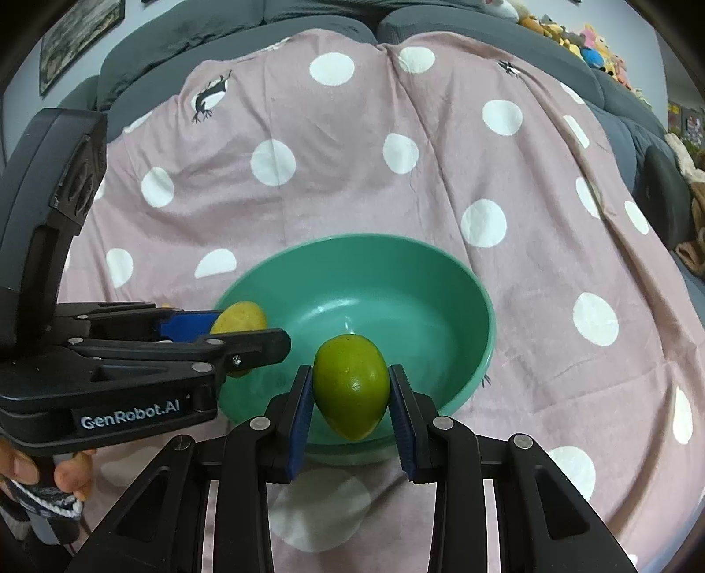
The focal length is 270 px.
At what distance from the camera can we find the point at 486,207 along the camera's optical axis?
1.045 ft

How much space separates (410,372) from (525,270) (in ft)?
0.653

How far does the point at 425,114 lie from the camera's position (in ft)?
1.133

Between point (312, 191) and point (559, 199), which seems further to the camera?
point (312, 191)

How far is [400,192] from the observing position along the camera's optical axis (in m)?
0.391

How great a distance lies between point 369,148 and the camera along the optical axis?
36.3 cm

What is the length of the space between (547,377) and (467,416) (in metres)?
0.103

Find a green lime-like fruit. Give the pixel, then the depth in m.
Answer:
[351, 388], 0.097 m

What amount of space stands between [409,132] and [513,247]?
24.5 cm

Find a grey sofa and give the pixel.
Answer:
[264,26]

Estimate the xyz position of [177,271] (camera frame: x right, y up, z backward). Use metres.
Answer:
(-0.275, 0.049, -0.366)

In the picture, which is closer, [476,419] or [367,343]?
[367,343]

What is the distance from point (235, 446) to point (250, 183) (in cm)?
37.8

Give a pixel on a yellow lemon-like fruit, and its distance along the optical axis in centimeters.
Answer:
[240,318], 14.0 centimeters

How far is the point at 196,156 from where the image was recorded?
0.318m

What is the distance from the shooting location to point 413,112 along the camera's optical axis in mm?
358

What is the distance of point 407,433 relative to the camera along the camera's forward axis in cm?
7.9

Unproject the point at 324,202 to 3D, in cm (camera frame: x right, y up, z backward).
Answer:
(-4.0, 15.1, -39.0)

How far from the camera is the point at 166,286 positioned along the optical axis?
1.134 ft

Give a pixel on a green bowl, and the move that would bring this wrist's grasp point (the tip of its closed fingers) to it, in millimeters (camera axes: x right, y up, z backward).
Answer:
[480,318], offset (88, 25, -44)
